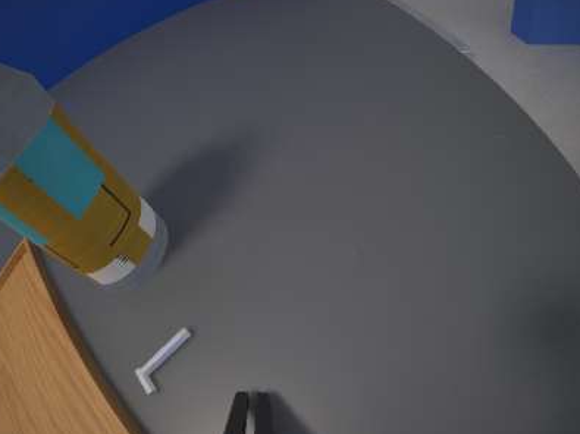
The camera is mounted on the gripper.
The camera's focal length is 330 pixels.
**How much farther forward along the approach axis is the hex key @ x=159, y=358 than the fingertips? Measure in inches. A rough figure will do. Digits only.**
1

**How much farther forward along the approach axis is the point at x=511, y=151 than the fingertips? Measure in inches. A rough figure will do. Digits only.**
3

**How much farther forward along the approach axis is the point at x=238, y=236 than the fingertips? Measure in inches. A rough figure will do. Digits only.**
3

